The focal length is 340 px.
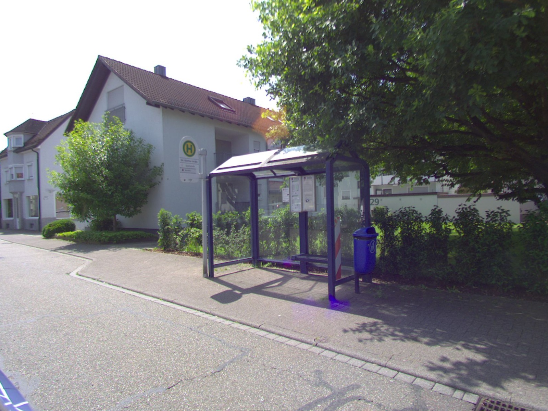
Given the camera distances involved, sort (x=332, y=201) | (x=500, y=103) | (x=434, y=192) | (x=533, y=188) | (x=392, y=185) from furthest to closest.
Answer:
(x=392, y=185)
(x=434, y=192)
(x=533, y=188)
(x=332, y=201)
(x=500, y=103)

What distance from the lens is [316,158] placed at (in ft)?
17.9

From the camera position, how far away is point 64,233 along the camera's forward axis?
58.8 ft

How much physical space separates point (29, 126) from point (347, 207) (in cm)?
3310

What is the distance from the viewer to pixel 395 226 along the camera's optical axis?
6.73 m

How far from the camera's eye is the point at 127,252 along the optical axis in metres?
11.9

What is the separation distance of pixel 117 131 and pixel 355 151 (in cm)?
1371

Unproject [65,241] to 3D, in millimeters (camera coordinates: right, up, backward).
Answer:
(-10696, -1800, -17212)

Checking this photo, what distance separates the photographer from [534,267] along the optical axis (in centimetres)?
524

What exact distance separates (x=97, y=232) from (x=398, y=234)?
585 inches

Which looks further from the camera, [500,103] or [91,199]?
[91,199]

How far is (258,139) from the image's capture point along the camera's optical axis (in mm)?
22593

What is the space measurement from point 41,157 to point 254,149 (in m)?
18.0

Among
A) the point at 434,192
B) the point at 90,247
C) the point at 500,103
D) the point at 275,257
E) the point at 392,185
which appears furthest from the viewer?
the point at 392,185

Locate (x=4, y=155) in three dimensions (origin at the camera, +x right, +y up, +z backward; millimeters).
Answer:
(-24372, 4379, -30225)

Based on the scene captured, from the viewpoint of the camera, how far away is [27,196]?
92.6ft

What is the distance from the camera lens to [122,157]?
57.7 ft

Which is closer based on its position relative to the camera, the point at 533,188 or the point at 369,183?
the point at 369,183

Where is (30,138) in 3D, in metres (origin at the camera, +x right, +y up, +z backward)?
(-21.26, 5.71, -29.18)

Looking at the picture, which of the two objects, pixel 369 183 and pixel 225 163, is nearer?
pixel 369 183

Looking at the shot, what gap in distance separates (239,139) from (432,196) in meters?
17.7

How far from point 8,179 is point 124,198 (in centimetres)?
2357

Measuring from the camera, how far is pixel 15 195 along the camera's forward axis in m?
29.3
